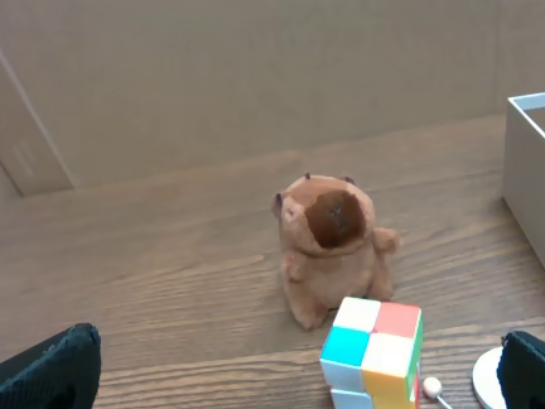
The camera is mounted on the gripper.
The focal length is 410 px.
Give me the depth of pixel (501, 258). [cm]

33 cm

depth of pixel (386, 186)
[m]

0.46 m

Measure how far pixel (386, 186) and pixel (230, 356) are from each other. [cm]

26 cm

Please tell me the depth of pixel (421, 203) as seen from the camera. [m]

0.42 m

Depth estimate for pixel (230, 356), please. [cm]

31 cm

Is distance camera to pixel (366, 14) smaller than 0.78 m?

Yes

